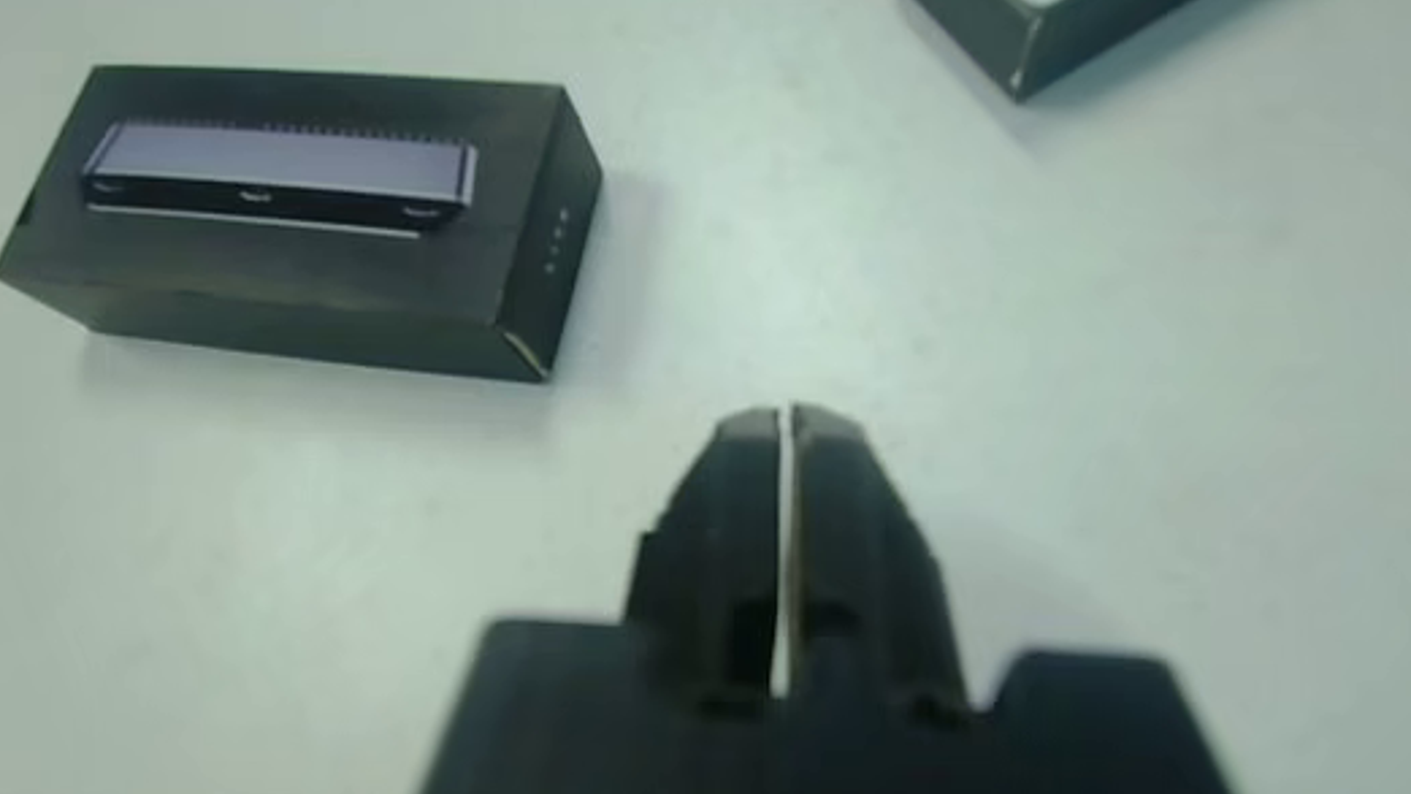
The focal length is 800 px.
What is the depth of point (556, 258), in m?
0.162
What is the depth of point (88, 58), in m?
0.206
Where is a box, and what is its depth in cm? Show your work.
Pixel: (312, 215)
Endpoints: (38, 180), (584, 239)
Apparent size = √((584 − 38)² + (239 − 180)²) = 549 px
Real size ≈ 11.4 cm
Distance = focal length × real size / apparent size = 800 × 11.4 / 549 = 16.6 cm
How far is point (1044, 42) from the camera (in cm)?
16.1
